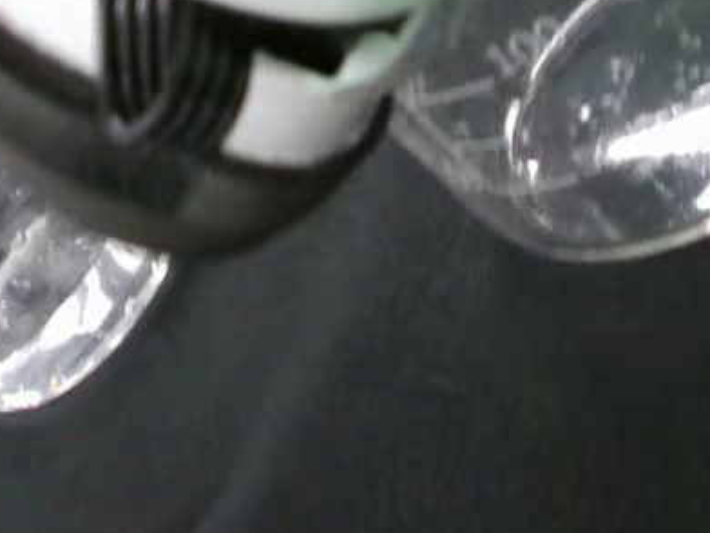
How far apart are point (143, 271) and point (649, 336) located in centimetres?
10.9

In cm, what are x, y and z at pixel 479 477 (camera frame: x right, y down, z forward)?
(1.5, 2.6, 13.5)

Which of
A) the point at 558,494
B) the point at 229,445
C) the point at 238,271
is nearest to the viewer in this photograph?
the point at 558,494

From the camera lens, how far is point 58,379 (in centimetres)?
20.9

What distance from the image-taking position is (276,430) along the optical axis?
0.542 ft

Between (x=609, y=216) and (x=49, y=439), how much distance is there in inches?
4.70

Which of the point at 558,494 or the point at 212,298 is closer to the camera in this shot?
the point at 558,494

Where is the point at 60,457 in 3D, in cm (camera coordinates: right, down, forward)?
(-5.3, 3.5, 19.9)

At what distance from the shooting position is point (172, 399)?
187 millimetres

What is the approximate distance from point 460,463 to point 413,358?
21mm

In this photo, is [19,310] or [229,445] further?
[19,310]

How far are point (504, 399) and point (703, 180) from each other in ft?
0.118

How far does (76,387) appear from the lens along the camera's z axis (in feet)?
0.688

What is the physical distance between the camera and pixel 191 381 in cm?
18.7

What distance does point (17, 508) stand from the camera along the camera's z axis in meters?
0.199

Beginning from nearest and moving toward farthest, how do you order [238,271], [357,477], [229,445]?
[357,477], [229,445], [238,271]

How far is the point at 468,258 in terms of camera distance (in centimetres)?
15.9

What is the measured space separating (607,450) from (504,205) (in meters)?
0.032

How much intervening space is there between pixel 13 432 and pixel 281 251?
0.068 m

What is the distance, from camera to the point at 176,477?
6.85 inches

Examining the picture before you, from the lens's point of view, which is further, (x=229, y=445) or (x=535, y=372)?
(x=229, y=445)

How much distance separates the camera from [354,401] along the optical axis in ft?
0.517

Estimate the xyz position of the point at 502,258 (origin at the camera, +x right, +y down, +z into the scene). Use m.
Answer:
(0.021, -0.001, 0.155)
